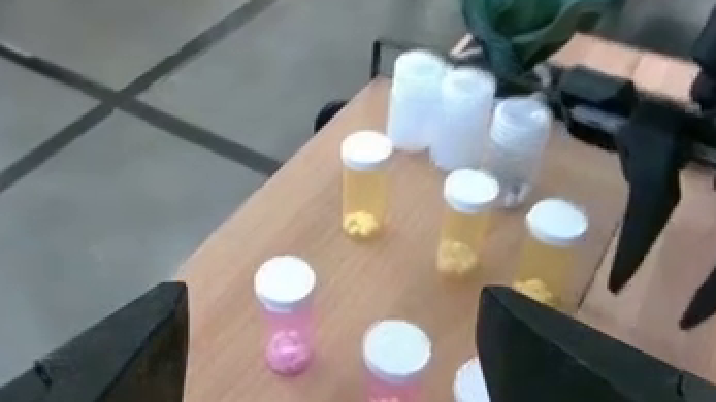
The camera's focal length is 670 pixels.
1. For my depth test, please say which of point 318,40 and point 353,390 is the farther object.
point 318,40
2. Judge whether point 382,242 lies more than 10 inches away from the camera.
Yes
3. How far does point 203,345 lie from the point of view of this shot? Report lengths in inches. Digits only.
13.1
4. How far into the scene is point 702,176, counting from the camera? Report lengths in inches. Digits only.
26.8
